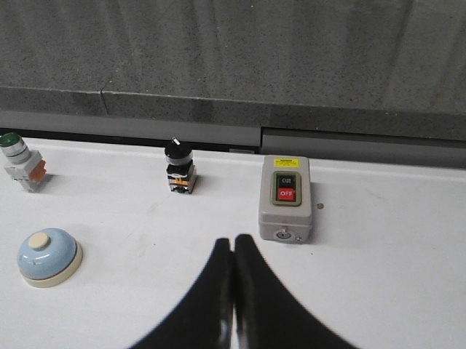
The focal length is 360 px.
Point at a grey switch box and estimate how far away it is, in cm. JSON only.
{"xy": [285, 207], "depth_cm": 39.6}
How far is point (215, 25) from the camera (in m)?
0.667
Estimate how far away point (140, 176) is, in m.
0.509
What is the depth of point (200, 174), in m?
0.510
